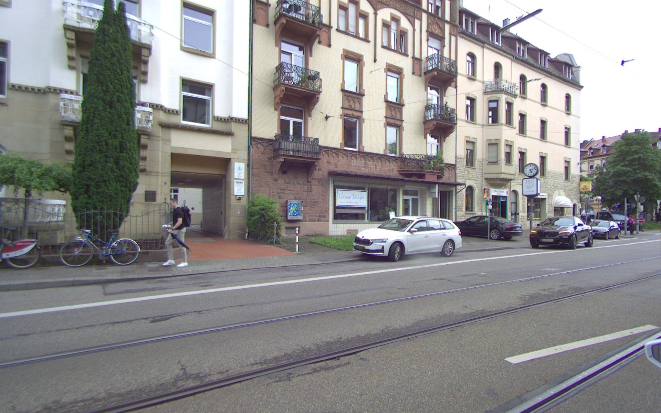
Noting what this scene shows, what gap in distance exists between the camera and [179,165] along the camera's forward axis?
16306 mm

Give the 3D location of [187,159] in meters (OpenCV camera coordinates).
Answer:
(-7.08, -2.33, 16.50)

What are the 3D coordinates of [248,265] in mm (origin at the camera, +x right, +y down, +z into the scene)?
(-2474, 1589, 9850)

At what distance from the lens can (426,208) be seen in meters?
24.6

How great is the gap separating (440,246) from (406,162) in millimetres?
11501

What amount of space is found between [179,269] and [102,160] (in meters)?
3.77

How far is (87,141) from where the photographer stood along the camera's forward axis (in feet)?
30.5

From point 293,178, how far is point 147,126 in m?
7.40

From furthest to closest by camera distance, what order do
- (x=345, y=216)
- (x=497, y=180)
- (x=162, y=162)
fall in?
(x=497, y=180) → (x=345, y=216) → (x=162, y=162)

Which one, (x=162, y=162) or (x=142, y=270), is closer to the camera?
(x=142, y=270)

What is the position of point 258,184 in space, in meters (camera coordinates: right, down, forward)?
(-3.90, -1.23, 17.76)

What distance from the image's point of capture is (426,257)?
11.8 m

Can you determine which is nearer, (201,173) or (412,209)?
(201,173)

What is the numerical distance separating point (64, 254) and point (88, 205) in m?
1.41

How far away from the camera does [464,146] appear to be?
2740 cm

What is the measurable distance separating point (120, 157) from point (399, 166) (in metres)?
17.2

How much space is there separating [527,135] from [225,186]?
28.8 meters

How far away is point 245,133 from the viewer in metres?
17.2

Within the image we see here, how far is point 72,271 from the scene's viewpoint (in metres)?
8.02

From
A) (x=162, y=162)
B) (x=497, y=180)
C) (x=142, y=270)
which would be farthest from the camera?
(x=497, y=180)

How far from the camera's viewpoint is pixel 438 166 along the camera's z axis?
24.7 meters

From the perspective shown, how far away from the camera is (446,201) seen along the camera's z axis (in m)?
26.4

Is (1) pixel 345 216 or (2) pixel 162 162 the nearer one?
(2) pixel 162 162
